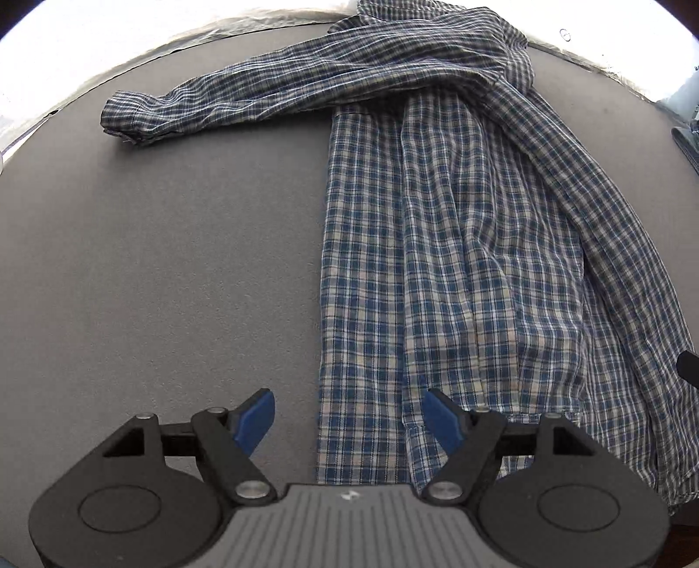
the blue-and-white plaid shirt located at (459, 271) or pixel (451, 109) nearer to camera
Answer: blue-and-white plaid shirt located at (459, 271)
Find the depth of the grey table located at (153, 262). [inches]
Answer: 8.1
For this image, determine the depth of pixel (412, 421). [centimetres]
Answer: 16.7
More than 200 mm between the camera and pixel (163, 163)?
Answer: Yes
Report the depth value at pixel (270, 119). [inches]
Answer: 10.3
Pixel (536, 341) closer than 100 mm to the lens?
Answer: No
